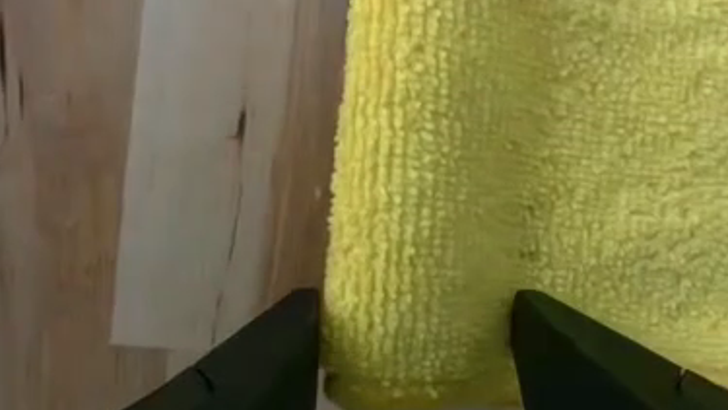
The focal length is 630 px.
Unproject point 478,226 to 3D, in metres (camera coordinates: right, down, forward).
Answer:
(0.019, 0.003, 0.102)

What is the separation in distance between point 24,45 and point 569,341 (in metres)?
0.099

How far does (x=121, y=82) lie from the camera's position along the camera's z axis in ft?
0.354

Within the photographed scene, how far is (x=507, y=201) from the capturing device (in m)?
0.106

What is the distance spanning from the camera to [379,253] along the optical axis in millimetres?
97

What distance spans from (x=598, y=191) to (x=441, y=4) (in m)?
0.042

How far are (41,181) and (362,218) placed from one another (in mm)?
56

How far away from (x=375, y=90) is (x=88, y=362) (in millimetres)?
68

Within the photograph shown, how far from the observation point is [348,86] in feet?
0.328

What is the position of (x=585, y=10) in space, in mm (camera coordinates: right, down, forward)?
(38, -34, 109)

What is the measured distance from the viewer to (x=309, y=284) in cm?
11.2

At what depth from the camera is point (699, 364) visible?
0.364 feet

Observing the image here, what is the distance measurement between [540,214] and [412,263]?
26mm

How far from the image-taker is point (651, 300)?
110mm

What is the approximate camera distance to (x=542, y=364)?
90 mm

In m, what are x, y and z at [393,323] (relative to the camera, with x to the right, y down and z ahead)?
(0.005, 0.018, 0.098)

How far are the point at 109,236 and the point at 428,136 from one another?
57 millimetres

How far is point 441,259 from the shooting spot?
99mm
